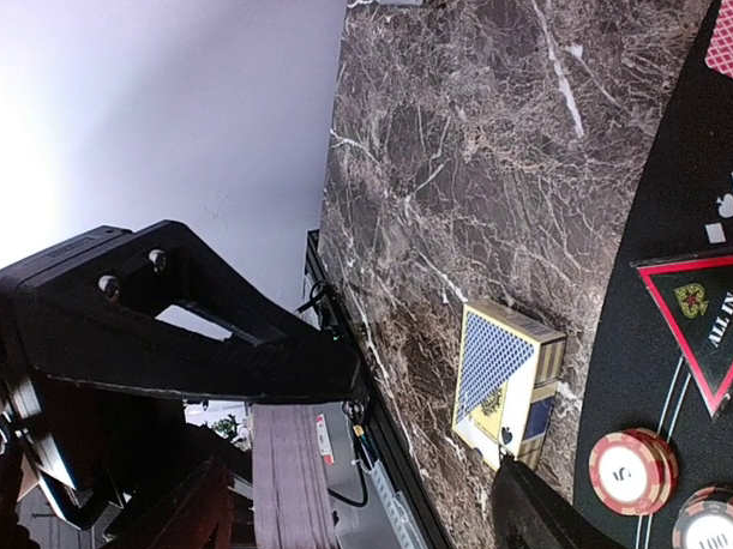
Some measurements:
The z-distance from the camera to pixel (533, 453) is 7.9 in.
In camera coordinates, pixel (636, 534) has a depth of 5.3 in.
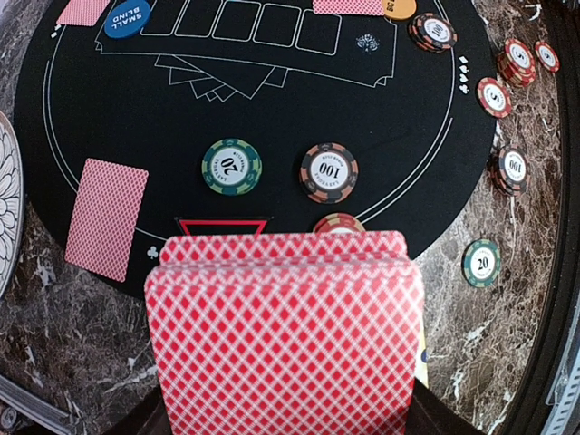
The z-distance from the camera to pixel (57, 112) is 8.8 in.
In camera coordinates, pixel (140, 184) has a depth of 8.6 in.
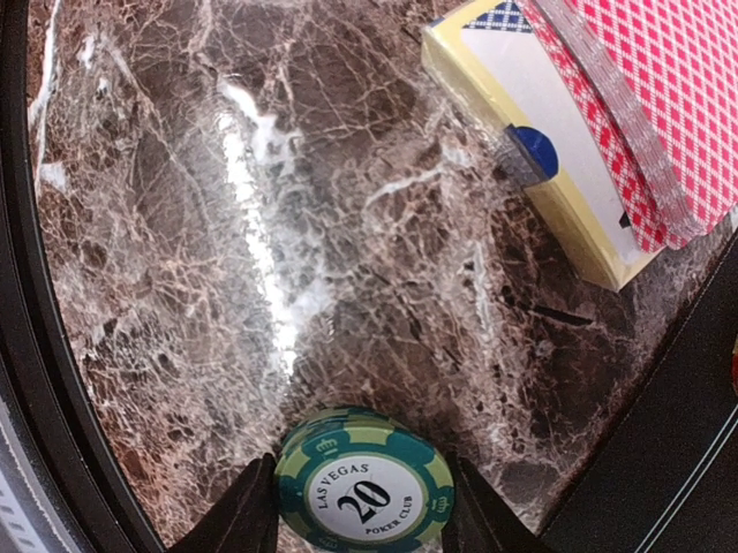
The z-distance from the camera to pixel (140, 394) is 4.0 in.
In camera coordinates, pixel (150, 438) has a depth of 4.1 in.
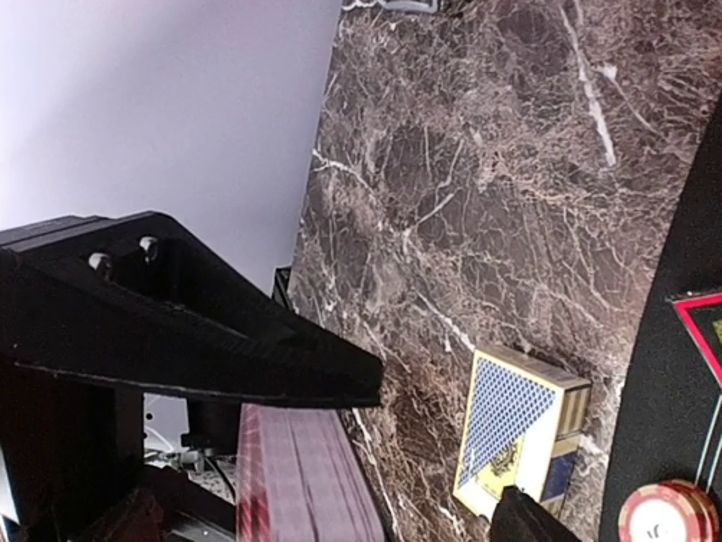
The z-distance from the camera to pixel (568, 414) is 7.8 in.
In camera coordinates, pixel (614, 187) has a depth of 7.5 in.
